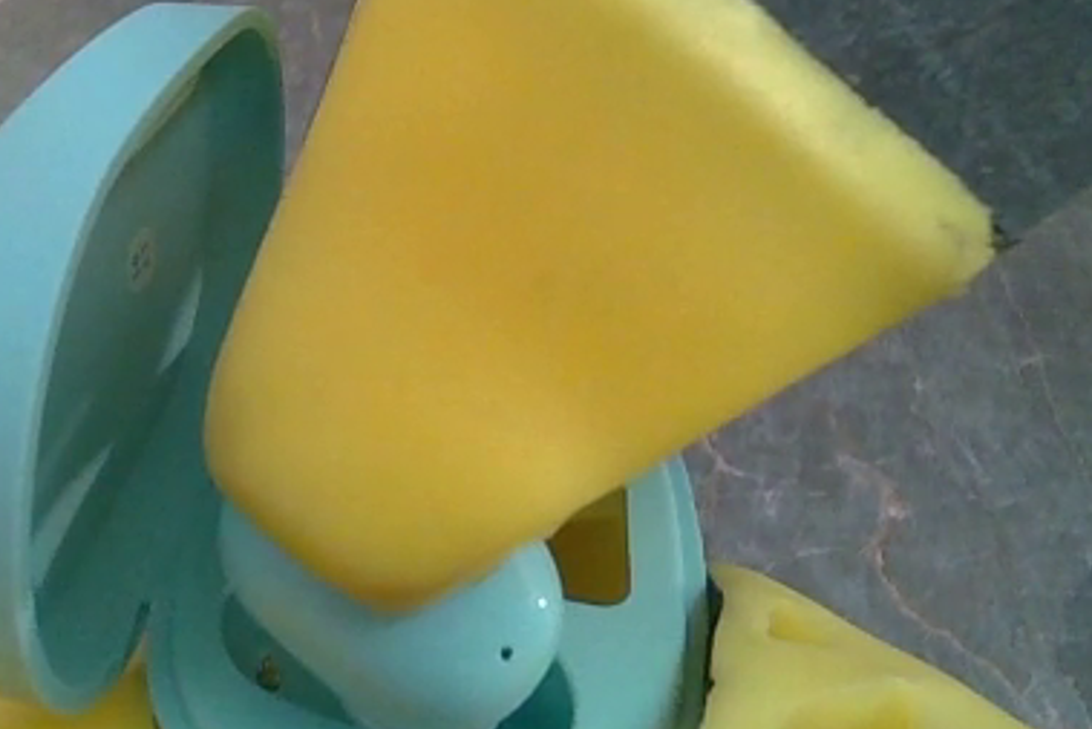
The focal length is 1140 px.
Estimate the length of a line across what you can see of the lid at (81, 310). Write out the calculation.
Real size ≈ 4.4 cm
Edge pixels: (6, 696), (141, 9)
Apparent size = √((141 - 6)² + (696 - 9)²) = 700 px
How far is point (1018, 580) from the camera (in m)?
0.404
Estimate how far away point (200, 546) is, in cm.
8.2
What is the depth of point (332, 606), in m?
0.070
